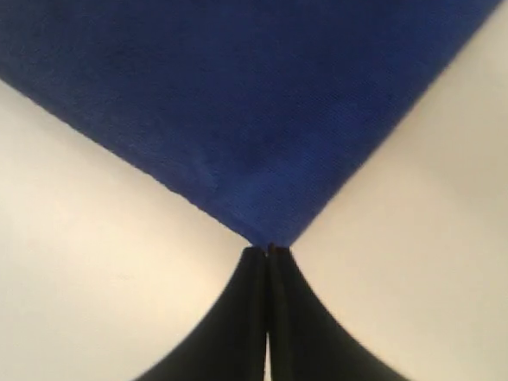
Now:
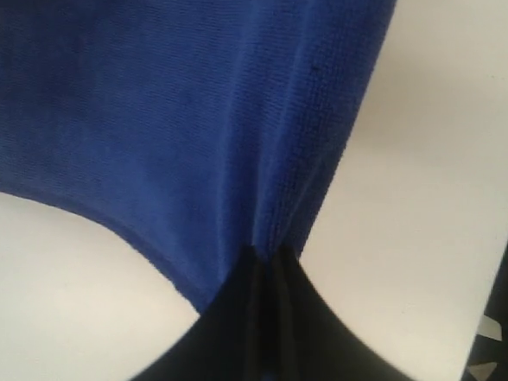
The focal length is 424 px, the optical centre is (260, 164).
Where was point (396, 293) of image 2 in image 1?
[431, 380]
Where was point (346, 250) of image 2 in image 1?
[402, 327]
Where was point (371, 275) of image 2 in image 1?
[415, 357]
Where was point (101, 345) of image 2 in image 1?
[128, 349]
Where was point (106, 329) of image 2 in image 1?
[139, 335]
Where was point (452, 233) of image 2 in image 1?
[503, 339]
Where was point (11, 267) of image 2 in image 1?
[63, 243]
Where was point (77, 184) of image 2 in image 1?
[167, 179]
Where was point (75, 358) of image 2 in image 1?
[96, 355]
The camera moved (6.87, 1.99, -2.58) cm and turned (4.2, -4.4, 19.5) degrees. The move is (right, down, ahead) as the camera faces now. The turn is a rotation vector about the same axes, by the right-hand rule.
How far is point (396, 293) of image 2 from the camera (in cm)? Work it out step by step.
Same point in image 1: (431, 380)
Lens distortion: small
Corrected for the turn = (431, 380) rotated by (-4.2, 4.4, -19.5) degrees = (551, 348)
Disparity in x = 551 - 396 = 155 px
Pixels from centre = 551 - 260 = 291 px
Depth = (focal length × move right - pixels from centre × move ahead) / disparity = (424 × 6.87 - 291 × (-2.58)) / 155 = (2912.88 - (-750.78)) / 155 = 3663.66 / 155 = 23.6 cm
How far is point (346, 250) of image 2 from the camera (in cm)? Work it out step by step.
Same point in image 1: (402, 327)
Lens distortion: small
Corrected for the turn = (402, 327) rotated by (-4.2, 4.4, -19.5) degrees = (499, 303)
Disparity in x = 499 - 346 = 153 px
Pixels from centre = 499 - 260 = 239 px
Depth = (focal length × move right - pixels from centre × move ahead) / disparity = (424 × 6.87 - 239 × (-2.58)) / 153 = (2912.88 - (-616.62)) / 153 = 3529.5 / 153 = 23.1 cm
